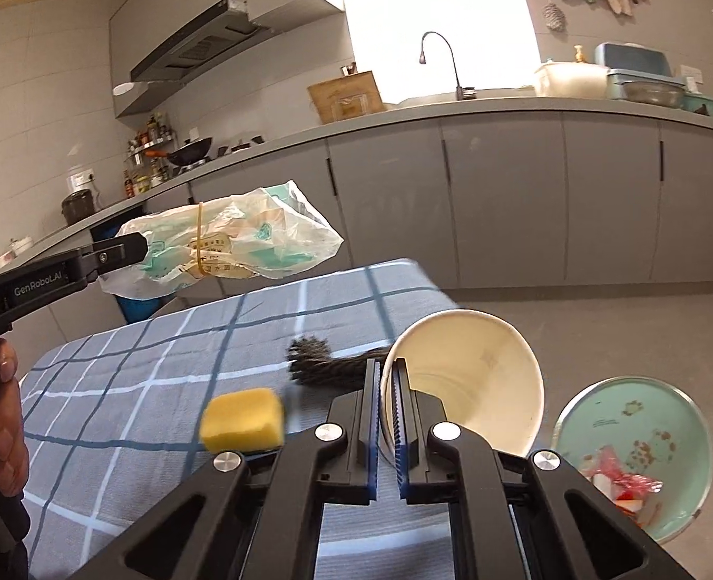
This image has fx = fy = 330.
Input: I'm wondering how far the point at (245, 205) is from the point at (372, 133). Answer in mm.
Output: 1005 millimeters
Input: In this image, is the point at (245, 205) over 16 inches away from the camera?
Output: no
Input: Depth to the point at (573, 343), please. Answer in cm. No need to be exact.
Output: 89 centimeters
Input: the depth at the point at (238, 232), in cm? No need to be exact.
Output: 19 centimeters
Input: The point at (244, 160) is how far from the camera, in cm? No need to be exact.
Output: 128 centimeters
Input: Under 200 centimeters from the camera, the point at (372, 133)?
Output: yes
